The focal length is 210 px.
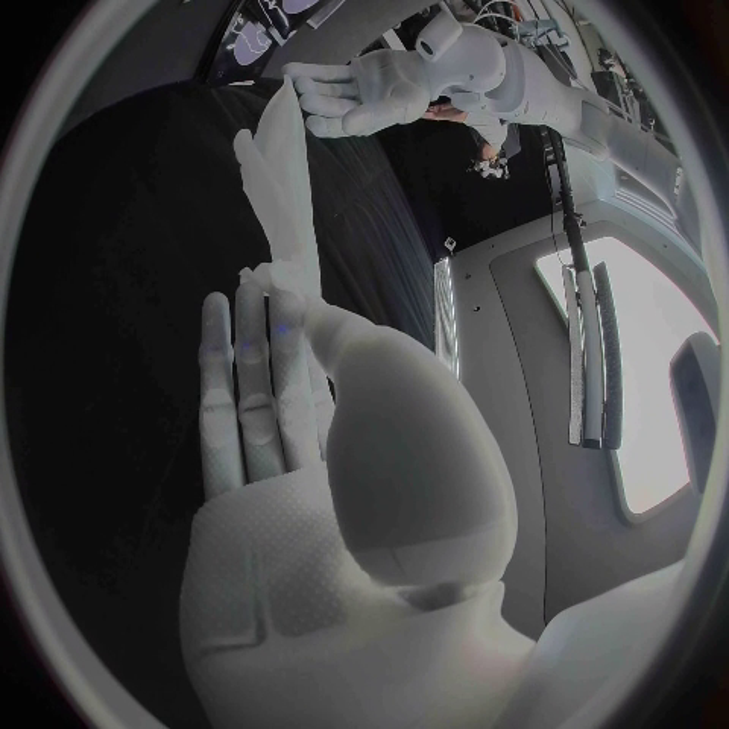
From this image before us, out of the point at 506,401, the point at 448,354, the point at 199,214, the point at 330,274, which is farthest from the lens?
the point at 448,354

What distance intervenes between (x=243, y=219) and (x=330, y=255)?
0.411 meters

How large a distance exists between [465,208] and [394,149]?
43.53 inches

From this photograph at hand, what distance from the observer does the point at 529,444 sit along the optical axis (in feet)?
3.329

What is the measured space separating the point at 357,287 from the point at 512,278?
6.072ft

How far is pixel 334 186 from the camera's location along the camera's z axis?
3.083ft

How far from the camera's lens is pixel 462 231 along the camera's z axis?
2.421 meters

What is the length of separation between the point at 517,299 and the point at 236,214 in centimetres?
219.0

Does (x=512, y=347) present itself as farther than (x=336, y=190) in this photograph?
Yes

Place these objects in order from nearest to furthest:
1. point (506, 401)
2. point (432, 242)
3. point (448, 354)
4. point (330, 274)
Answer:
point (330, 274) < point (506, 401) < point (448, 354) < point (432, 242)

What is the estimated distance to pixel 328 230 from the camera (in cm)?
84.2

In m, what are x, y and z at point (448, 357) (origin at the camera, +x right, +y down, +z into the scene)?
(0.828, -0.045, 1.767)

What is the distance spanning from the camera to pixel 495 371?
1.456 metres

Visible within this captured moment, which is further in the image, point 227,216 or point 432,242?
point 432,242

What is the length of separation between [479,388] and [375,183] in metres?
1.602

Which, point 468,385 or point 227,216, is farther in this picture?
point 468,385

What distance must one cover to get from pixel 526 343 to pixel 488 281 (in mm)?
885

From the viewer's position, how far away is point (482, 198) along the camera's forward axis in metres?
2.000

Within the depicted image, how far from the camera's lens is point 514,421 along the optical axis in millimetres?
1166

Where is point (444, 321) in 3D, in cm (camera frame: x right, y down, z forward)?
(91.0, -36.3, 204.0)

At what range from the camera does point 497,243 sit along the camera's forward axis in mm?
2135

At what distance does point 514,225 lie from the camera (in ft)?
6.584

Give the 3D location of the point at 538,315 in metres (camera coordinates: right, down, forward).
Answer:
(1.557, -0.338, 1.344)
